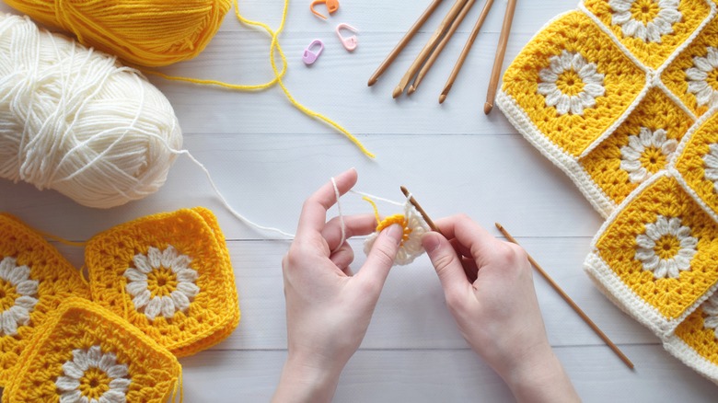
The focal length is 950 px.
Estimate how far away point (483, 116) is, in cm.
77.1
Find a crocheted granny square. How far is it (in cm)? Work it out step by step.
Location: (167, 279)
Edge pixels: (98, 235), (236, 323)
Apparent size = sqrt((236 - 98)^2 + (323 - 235)^2) = 164 px
True size ≈ 12.7 cm
Depth = focal length * true size / apparent size = 950 * 12.7 / 164 = 73.6 cm
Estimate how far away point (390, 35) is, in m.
0.774
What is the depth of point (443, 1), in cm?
77.7
